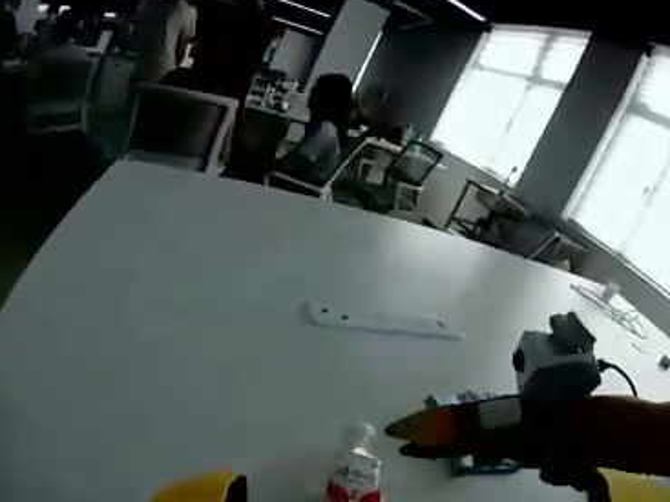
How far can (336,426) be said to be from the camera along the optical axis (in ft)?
1.28

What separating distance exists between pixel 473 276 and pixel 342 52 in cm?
552.2

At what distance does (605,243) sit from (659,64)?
1.66 m

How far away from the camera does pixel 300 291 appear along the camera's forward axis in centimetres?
62.8

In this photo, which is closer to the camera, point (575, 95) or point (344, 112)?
point (344, 112)

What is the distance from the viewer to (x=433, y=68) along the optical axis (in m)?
4.93

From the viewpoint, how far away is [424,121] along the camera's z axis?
483.6 cm

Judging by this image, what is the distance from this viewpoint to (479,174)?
3.67 m

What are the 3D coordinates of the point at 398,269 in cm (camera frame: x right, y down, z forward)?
(14.3, 4.1, 85.8)

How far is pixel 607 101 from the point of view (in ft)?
7.95

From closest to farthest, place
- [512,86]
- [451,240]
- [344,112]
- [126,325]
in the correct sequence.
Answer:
1. [126,325]
2. [451,240]
3. [344,112]
4. [512,86]

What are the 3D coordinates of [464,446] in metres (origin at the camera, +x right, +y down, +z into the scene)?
(0.095, 0.149, 0.255)

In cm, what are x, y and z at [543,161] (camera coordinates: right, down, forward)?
(175.7, -84.2, 295.8)

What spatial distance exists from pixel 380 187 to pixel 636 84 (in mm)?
2424

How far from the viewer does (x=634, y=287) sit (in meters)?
2.01

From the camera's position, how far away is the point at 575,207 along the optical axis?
264.9 centimetres

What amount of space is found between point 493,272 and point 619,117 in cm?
244.0

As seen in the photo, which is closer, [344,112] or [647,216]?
[344,112]

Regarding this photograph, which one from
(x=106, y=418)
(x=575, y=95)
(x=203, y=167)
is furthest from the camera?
(x=575, y=95)

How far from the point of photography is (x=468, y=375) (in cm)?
55.9

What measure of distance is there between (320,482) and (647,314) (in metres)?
2.57

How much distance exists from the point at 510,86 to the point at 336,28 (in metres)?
3.02

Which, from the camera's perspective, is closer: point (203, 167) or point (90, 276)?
point (90, 276)
